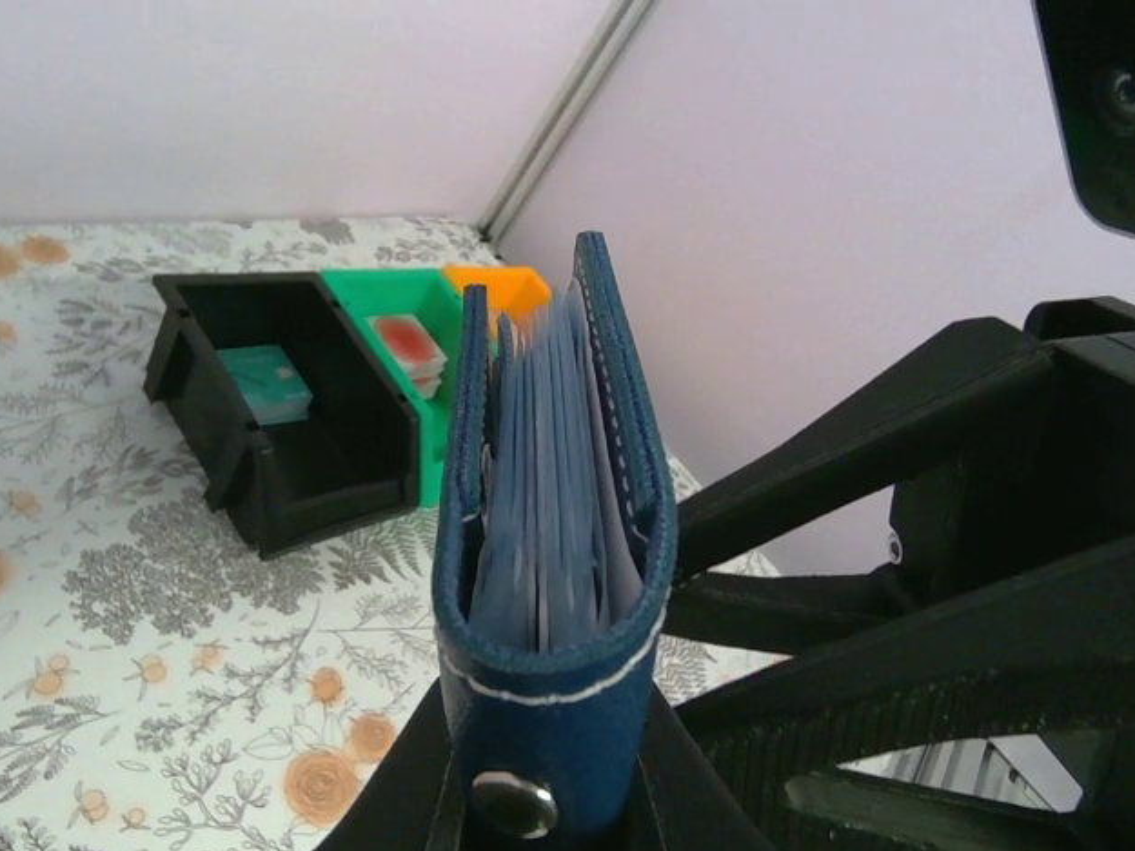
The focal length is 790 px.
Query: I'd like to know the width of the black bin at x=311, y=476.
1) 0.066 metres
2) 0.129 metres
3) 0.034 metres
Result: 2
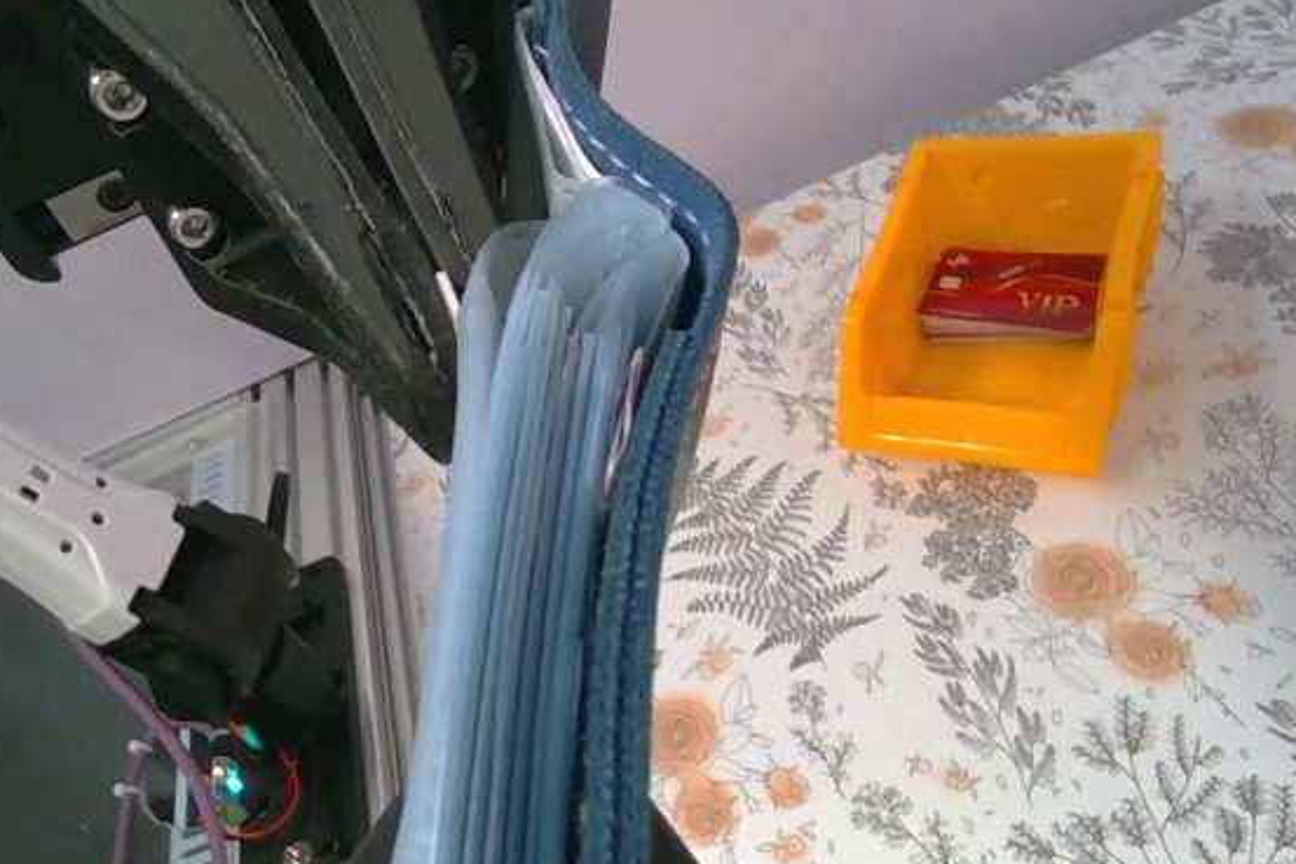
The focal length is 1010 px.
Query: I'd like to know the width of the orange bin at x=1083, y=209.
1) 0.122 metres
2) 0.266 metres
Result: 1
